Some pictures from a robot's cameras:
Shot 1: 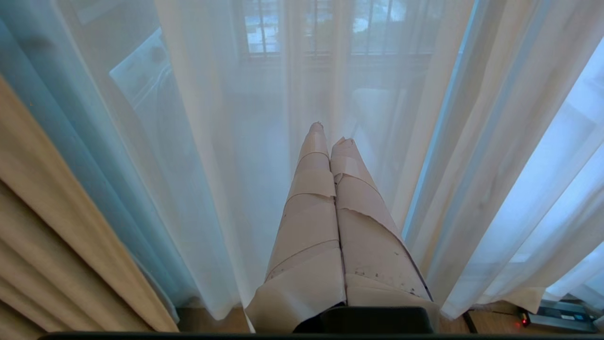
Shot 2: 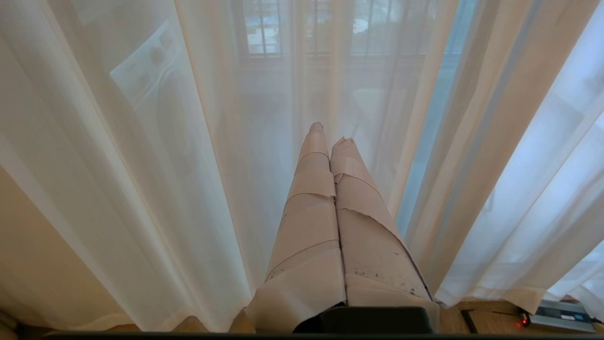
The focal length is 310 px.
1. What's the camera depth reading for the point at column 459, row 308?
113.0 cm.
